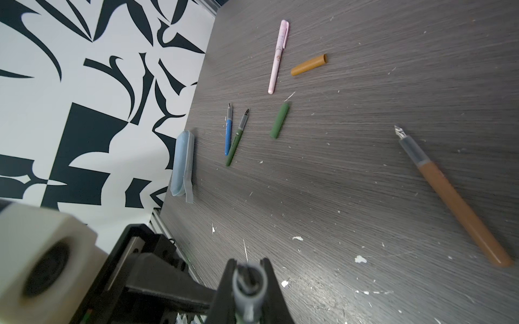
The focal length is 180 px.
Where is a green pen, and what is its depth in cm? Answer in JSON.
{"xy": [246, 116], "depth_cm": 38.4}
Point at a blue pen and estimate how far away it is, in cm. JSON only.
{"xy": [229, 109], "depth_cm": 43.4}
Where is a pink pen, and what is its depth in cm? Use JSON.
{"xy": [283, 29], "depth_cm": 34.7}
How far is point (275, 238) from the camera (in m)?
0.275
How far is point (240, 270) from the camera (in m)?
0.079
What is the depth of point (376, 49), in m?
0.226
